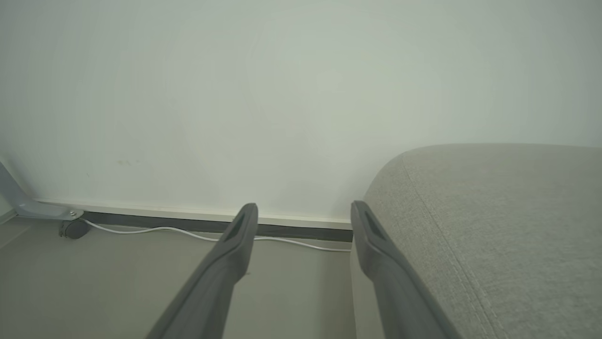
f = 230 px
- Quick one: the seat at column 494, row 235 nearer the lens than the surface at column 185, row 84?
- yes
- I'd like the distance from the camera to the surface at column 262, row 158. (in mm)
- approx. 531 mm
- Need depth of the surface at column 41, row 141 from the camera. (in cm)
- approx. 55.9 cm
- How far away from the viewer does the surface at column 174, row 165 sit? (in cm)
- approx. 56.4 cm
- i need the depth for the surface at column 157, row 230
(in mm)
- approx. 668 mm
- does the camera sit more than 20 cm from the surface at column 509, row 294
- no
